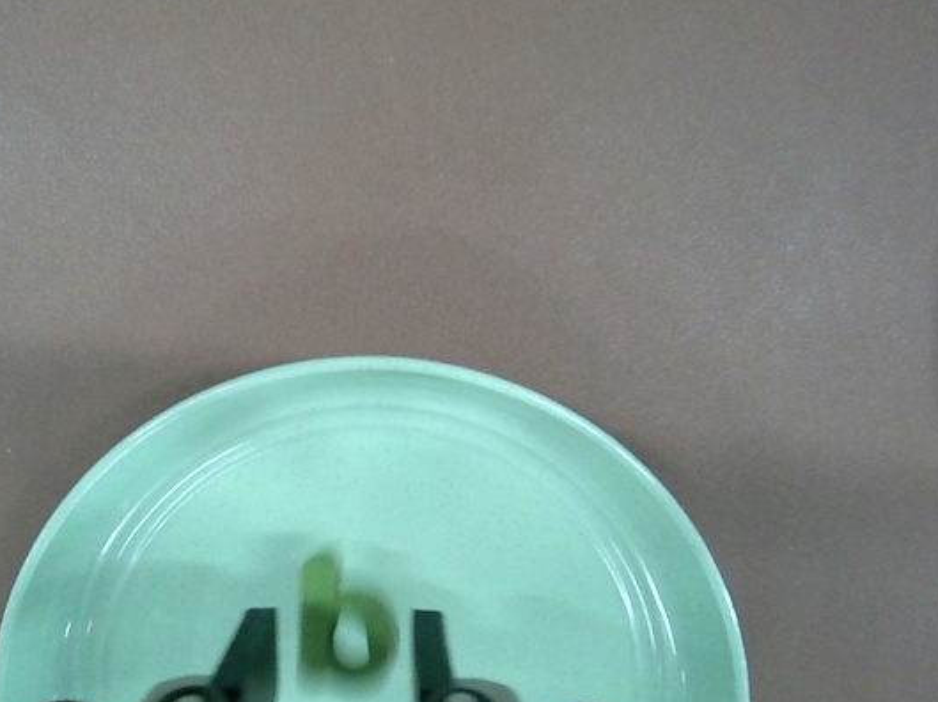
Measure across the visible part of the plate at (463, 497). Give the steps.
Actual size ~ 18.0 cm
Edge pixels: (5, 621), (711, 561)
Size in pixels = sqrt((711 - 5)**2 + (621 - 561)**2) = 709 px
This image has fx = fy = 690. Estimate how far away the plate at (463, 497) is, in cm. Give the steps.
Depth = focal length * actual size / size in pixels = 690 * 18.0 / 709 = 17.5 cm
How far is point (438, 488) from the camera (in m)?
0.192
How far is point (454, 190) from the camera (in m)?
0.188
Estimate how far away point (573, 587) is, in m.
0.196
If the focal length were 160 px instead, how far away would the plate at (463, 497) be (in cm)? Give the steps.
Depth = focal length * actual size / size in pixels = 160 * 18.0 / 709 = 4.1 cm
